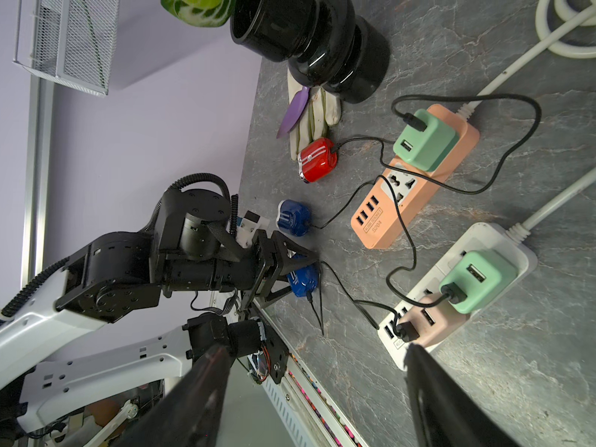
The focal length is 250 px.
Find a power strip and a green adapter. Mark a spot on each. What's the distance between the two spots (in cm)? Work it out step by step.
Power strip: pixel (485, 236), depth ≈ 21.0 cm
Green adapter: pixel (422, 148), depth ≈ 21.2 cm
Offset in the image plane ≈ 8.6 cm
Depth offset = 21.2 - 21.0 = 0.2 cm
Total distance = √(offset in the image plane² + depth offset²) = √(8.6² + 0.2²) = 8.6 cm
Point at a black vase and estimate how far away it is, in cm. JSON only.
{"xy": [333, 49], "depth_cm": 28.3}
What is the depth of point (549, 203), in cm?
19.7
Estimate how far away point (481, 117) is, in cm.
24.5
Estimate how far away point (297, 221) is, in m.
0.422
